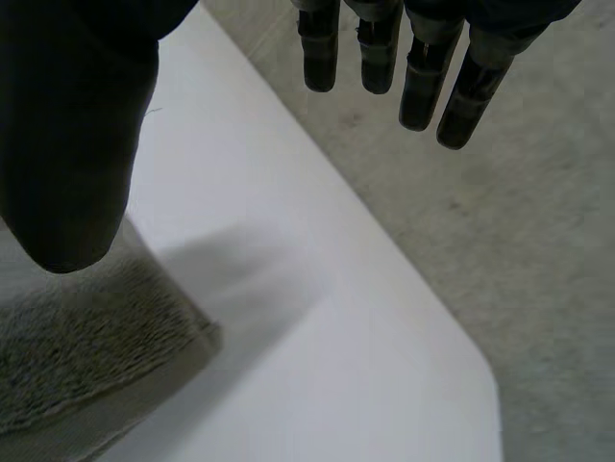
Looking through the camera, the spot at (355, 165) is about twenty-four inches away.
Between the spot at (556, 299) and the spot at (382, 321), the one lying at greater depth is the spot at (556, 299).
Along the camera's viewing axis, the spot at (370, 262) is twenty inches out.
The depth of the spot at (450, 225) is twenty-two inches.
